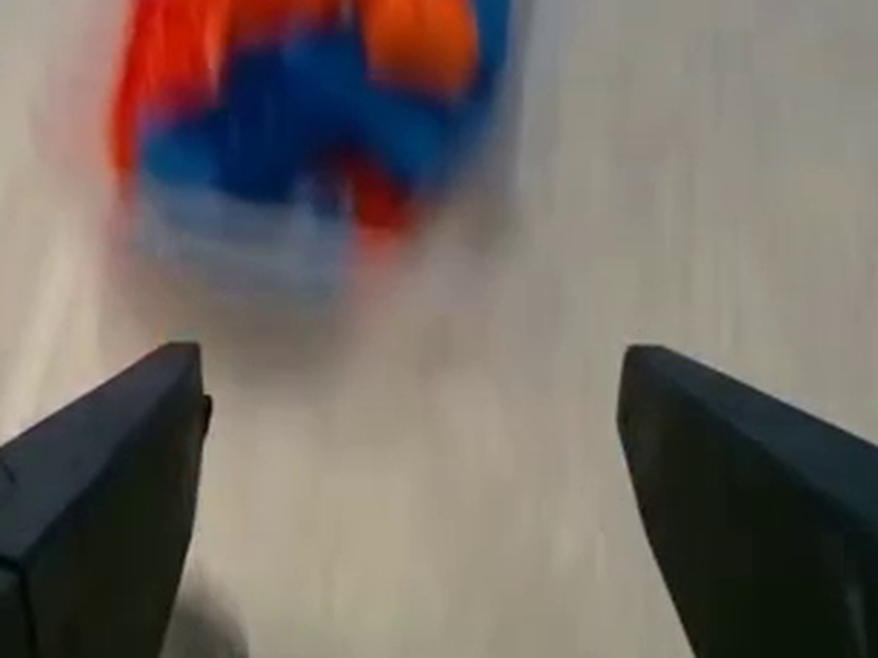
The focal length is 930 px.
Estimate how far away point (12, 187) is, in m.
0.34
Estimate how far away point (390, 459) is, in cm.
29.9
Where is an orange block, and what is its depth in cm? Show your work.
Pixel: (418, 4)
Opposite edges: (364, 17), (476, 17)
Size in the image = 476 - 364 = 112 px
Real size ~ 3.9 cm
Depth = focal length * real size / size in the image = 930 * 3.9 / 112 = 32.4 cm
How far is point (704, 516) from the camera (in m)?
0.09
